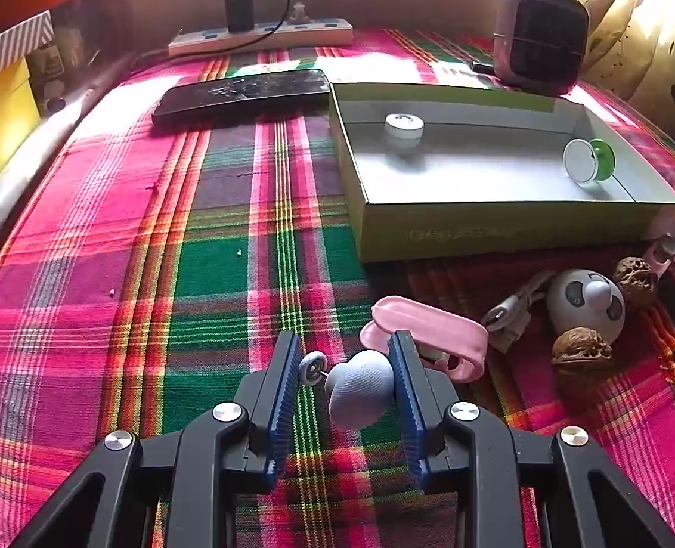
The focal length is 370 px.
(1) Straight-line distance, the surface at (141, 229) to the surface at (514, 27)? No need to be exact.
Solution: 41 cm
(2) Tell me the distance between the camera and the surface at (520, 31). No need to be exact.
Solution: 31 cm
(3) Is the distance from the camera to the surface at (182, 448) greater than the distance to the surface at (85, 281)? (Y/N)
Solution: N
